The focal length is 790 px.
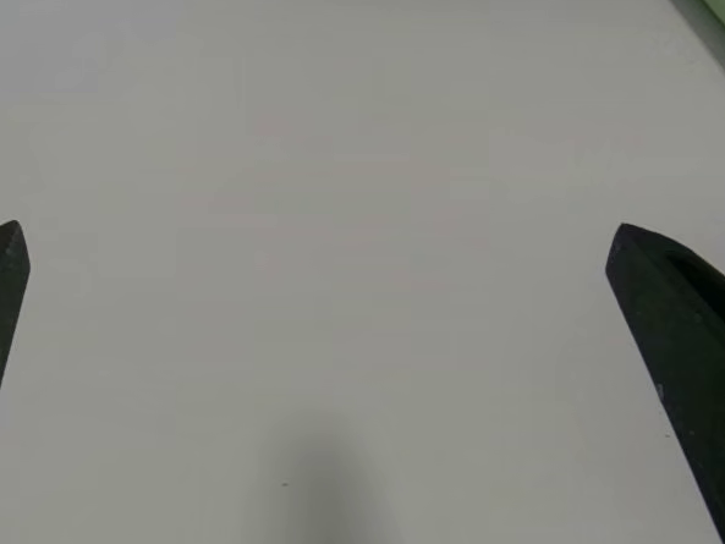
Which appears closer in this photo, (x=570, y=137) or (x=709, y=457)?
(x=709, y=457)

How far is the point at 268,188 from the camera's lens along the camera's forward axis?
272mm

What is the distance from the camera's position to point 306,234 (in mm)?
257

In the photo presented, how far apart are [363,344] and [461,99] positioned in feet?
0.435

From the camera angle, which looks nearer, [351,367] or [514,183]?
[351,367]

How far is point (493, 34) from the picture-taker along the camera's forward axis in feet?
1.166

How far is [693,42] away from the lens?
0.359 meters

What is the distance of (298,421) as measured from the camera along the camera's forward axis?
8.11 inches

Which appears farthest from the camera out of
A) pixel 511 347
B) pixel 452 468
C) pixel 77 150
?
pixel 77 150

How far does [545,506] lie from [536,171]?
131 millimetres

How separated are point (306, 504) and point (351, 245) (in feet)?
0.303

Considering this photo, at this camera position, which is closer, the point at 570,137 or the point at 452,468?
the point at 452,468

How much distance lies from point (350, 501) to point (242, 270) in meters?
0.084

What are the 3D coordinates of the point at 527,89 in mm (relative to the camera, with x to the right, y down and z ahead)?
(64, -73, 326)

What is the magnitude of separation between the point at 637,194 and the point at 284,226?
121 mm

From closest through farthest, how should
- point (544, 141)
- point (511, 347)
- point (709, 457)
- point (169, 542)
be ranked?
1. point (709, 457)
2. point (169, 542)
3. point (511, 347)
4. point (544, 141)

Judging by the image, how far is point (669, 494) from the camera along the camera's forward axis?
0.658ft

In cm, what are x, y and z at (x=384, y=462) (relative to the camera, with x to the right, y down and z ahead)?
(0.5, 4.8, 20.0)

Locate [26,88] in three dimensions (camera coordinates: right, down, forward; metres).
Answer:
(-0.139, -0.076, 0.309)

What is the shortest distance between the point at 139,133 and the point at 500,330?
15.3 cm

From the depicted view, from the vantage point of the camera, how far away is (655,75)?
0.338m

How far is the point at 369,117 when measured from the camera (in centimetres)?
30.6

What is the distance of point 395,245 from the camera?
257 millimetres
